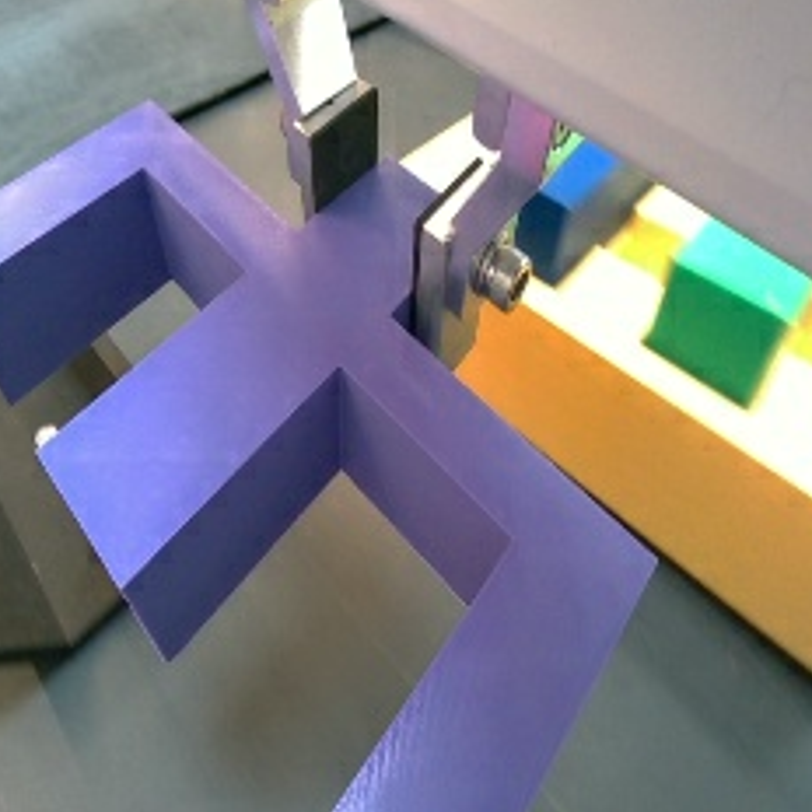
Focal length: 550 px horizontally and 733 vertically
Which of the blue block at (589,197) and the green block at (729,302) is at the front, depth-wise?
green block

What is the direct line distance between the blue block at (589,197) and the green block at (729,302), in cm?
5.7

